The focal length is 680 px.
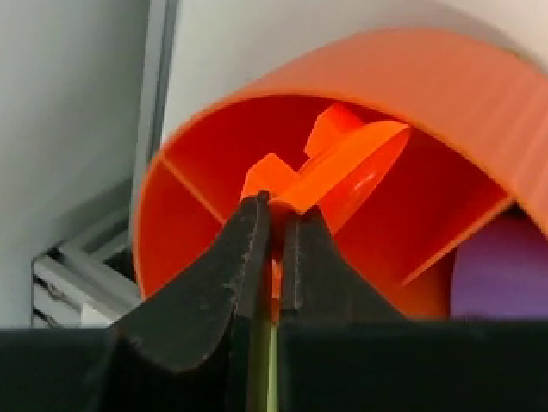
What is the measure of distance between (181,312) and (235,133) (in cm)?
14.0

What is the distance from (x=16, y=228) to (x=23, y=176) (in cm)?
3.7

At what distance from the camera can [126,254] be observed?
46.4 cm

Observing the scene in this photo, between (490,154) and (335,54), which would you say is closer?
(490,154)

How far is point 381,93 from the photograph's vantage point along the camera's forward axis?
0.170 meters

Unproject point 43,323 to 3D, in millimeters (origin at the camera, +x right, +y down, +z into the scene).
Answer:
(-153, 77, 472)

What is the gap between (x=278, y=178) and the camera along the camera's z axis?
0.478 feet

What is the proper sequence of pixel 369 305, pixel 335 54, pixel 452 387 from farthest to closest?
1. pixel 335 54
2. pixel 369 305
3. pixel 452 387

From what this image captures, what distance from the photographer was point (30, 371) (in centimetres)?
3.4

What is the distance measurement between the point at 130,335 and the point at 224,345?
0.013 m

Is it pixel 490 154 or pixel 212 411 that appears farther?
pixel 490 154

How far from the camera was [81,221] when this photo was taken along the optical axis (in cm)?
48.0

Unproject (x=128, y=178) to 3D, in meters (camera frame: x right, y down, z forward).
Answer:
(-0.106, -0.021, 0.500)

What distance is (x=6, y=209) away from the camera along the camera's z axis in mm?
416

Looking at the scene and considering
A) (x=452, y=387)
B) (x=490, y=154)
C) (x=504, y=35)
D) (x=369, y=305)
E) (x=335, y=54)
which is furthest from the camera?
(x=504, y=35)

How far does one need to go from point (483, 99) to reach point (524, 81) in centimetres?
3.0

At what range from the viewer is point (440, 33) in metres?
0.217

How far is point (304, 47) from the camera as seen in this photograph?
0.268 meters

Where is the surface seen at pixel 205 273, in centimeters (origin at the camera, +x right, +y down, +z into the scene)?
(-1.0, 1.0, 10.1)

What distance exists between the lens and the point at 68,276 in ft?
1.440

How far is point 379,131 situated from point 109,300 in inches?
12.25

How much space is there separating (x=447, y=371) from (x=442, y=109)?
0.145 m

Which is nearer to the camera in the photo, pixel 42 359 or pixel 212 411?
pixel 42 359
